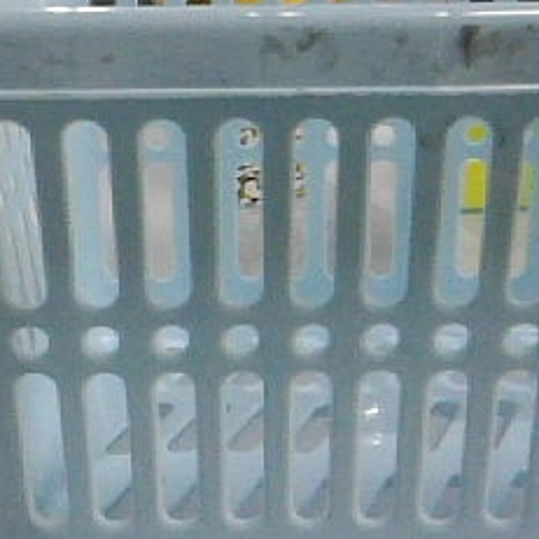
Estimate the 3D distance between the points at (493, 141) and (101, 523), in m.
0.160
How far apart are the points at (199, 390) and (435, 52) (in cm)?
11.7
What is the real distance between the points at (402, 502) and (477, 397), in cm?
4.1
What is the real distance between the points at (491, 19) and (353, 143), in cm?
4.8
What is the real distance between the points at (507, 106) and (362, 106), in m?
0.035
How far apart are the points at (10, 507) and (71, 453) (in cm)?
3.0
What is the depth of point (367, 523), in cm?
33.9
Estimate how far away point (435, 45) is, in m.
0.254
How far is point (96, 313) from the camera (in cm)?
30.6
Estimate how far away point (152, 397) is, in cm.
31.8
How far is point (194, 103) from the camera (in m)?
0.280
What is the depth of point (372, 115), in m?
0.281
